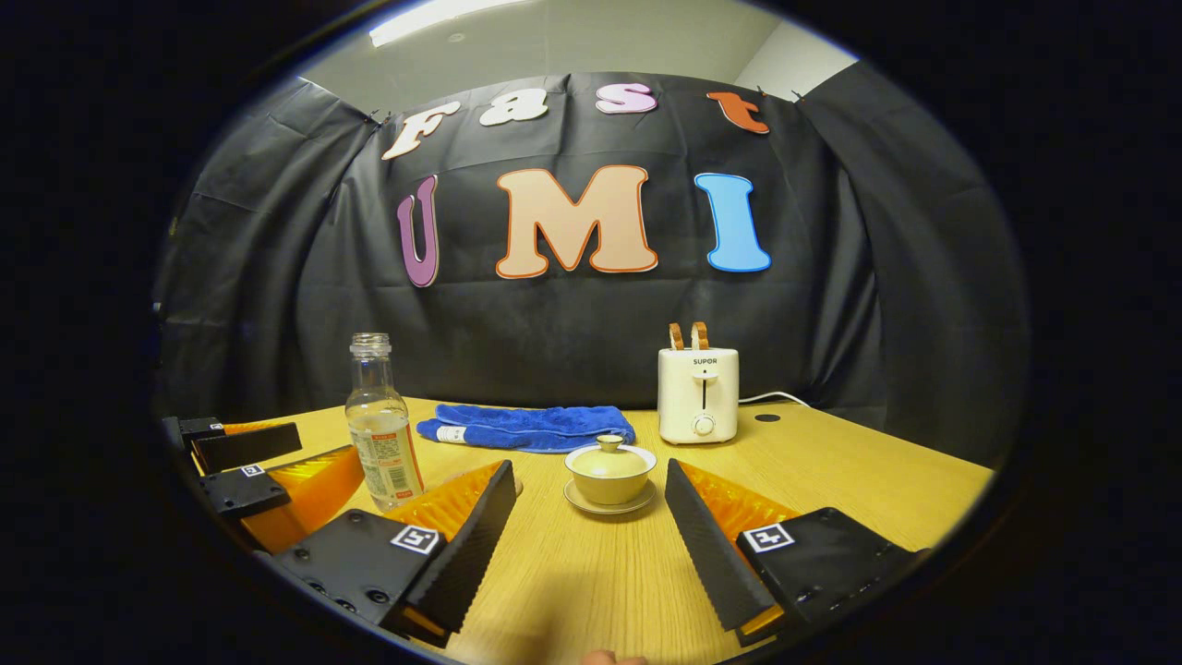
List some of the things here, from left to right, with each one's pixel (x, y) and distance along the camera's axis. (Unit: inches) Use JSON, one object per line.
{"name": "clear glass bottle", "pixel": [376, 415], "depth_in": 7.7}
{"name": "purple letter U", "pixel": [422, 272], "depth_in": 26.3}
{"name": "blue towel", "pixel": [554, 429], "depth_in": 18.9}
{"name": "orange letter M", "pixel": [609, 202], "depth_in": 25.1}
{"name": "white toaster", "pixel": [698, 390], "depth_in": 17.1}
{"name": "blue letter I", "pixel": [737, 249], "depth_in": 24.6}

